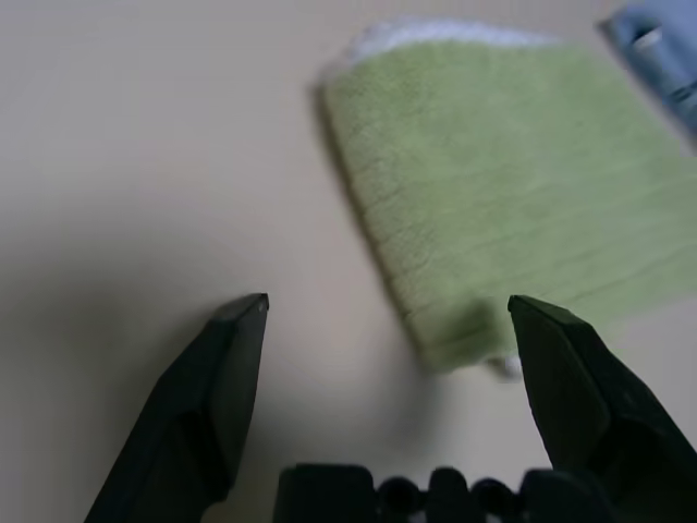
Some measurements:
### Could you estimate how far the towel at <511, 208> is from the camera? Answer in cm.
The camera is 18.8 cm from the towel at <511, 208>.

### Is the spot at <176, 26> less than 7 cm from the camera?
nope

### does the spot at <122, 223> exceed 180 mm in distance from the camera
nope

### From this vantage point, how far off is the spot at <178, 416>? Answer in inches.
About 2.8 in from the camera.

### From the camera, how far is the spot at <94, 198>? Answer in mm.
Maybe 117 mm.

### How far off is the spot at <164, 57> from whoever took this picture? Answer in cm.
Roughly 14.8 cm from the viewpoint.

